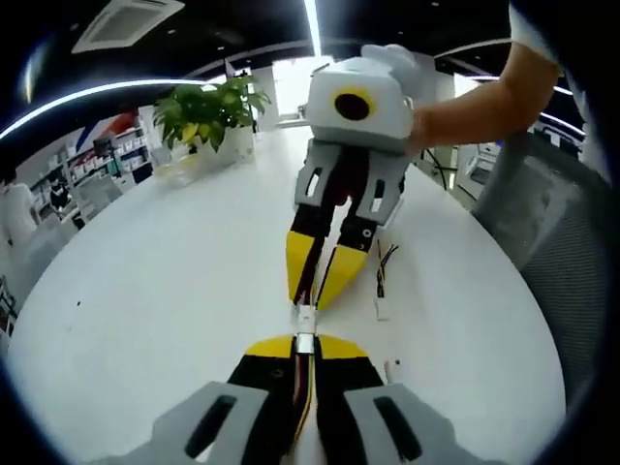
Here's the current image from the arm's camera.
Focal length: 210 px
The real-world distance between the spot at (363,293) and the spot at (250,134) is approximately 59.8 cm.
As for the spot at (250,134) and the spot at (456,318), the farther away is the spot at (250,134).
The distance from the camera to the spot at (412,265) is 17.8 cm.
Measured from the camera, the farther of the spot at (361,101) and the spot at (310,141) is the spot at (310,141).
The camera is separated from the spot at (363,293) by 16.1 cm.
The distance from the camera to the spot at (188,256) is 22.6 cm.
